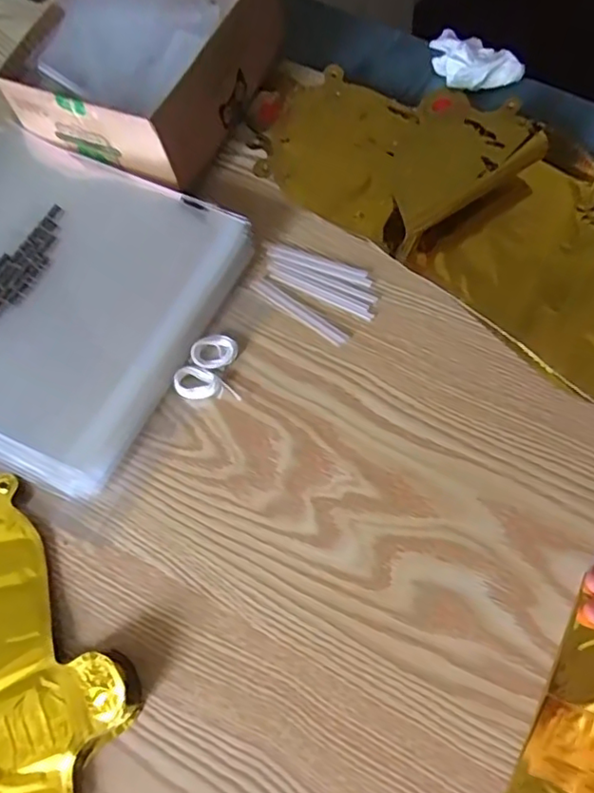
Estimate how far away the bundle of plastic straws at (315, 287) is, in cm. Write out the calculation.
Edge pixels: (259, 272), (373, 318)
Actual span ≈ 8.5 cm
Span in pixels = √((373 − 259)² + (318 − 272)²) = 123 px
Focal length ≈ 580 px
Distance from the camera = focal length × actual span ÷ span in pixels = 580 × 8.5 ÷ 123 = 40.1 cm
